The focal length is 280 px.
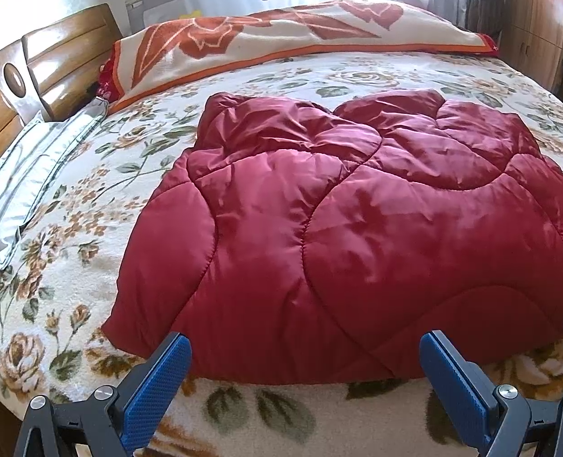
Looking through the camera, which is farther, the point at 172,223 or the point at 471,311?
the point at 172,223

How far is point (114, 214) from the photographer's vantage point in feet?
1.434

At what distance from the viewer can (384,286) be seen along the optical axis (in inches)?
6.53

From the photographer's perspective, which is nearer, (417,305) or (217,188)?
(417,305)

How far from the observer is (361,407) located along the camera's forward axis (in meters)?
0.194

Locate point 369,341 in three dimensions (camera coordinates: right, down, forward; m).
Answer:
(0.056, 0.072, 0.166)

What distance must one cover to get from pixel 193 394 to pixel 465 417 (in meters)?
0.232

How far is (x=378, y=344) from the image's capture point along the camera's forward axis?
0.545 feet

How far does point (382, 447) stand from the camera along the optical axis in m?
0.167

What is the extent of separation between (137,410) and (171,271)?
13.7 cm

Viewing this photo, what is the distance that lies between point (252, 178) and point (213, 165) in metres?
0.064

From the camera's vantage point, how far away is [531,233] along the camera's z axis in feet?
0.518

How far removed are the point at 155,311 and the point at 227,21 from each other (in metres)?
1.283

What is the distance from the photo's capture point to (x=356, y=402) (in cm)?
19.7

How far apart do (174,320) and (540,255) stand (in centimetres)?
28.2

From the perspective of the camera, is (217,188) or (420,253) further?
(217,188)

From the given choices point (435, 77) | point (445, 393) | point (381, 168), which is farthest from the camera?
point (435, 77)

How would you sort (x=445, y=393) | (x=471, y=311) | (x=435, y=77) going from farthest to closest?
1. (x=435, y=77)
2. (x=471, y=311)
3. (x=445, y=393)

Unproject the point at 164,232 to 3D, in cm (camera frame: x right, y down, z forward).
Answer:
(-9.5, 0.2, 21.9)

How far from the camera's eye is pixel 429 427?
16.7 centimetres

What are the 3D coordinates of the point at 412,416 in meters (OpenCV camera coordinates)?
(0.106, 0.154, 0.178)

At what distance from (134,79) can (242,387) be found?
3.781ft

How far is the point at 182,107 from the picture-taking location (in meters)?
0.711
